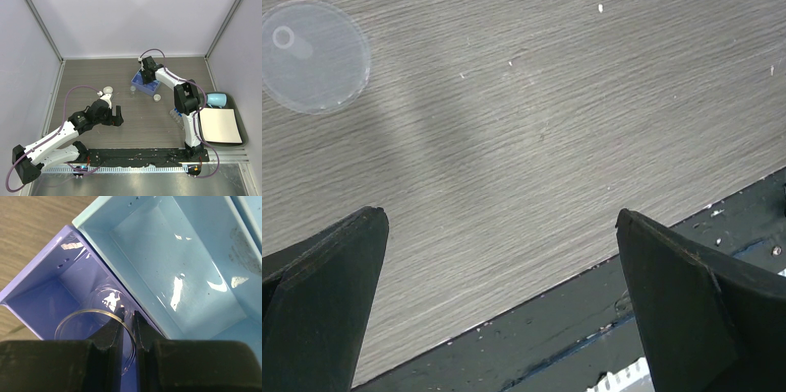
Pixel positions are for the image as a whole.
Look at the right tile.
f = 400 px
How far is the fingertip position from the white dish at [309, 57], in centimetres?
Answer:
15.9cm
